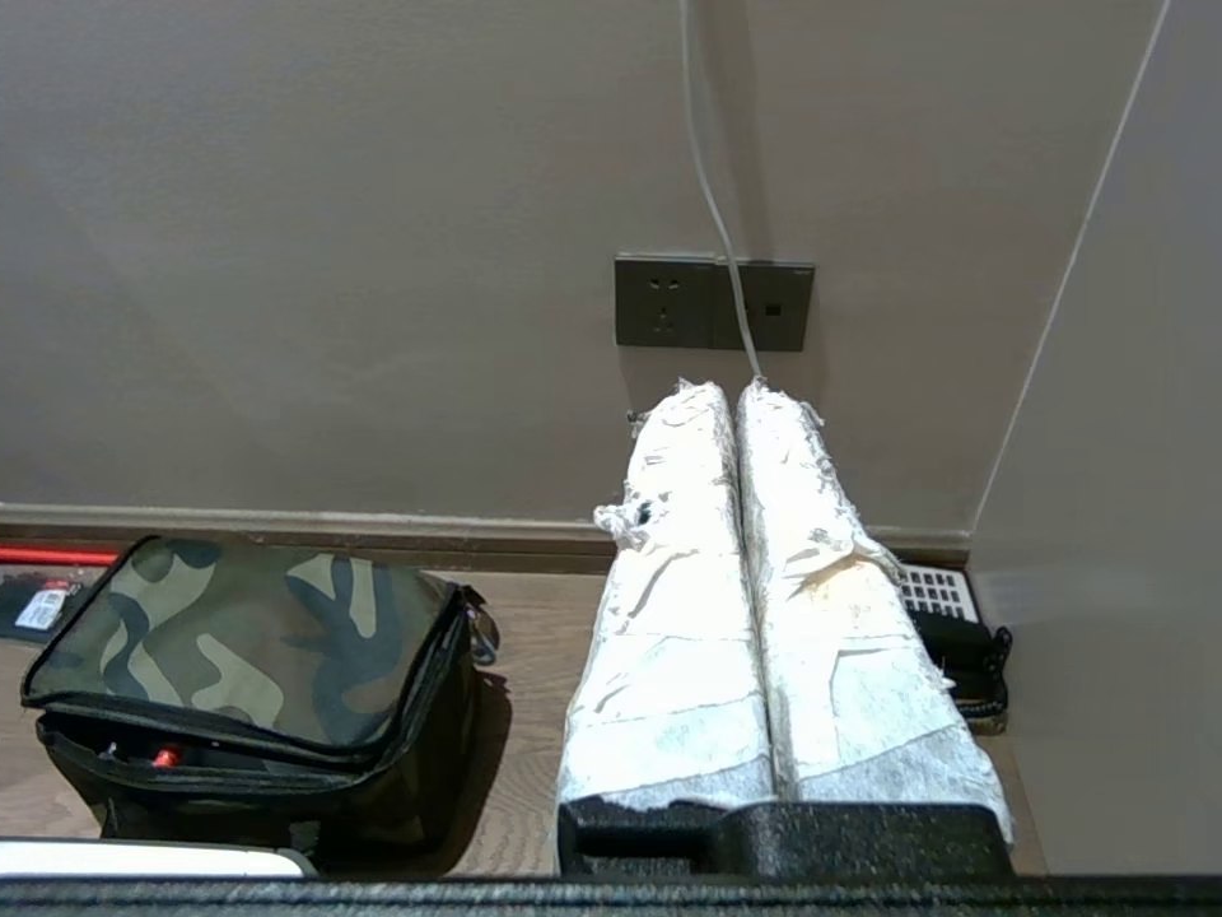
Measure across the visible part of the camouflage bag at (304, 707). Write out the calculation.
True size ≈ 41.0 cm
Endpoints: (32, 663), (506, 741)
Size in the image = sqrt((506 - 32)^2 + (741 - 663)^2) = 480 px
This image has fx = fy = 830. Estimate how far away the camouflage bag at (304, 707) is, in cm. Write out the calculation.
Distance from the camera = focal length * true size / size in the image = 830 * 41.0 / 480 = 70.9 cm
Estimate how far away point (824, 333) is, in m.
0.787
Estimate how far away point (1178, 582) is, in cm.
57.4
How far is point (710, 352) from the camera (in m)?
0.800
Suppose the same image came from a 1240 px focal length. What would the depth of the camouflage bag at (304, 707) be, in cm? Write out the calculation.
Distance from the camera = focal length * true size / size in the image = 1240 * 41.0 / 480 = 105.9 cm
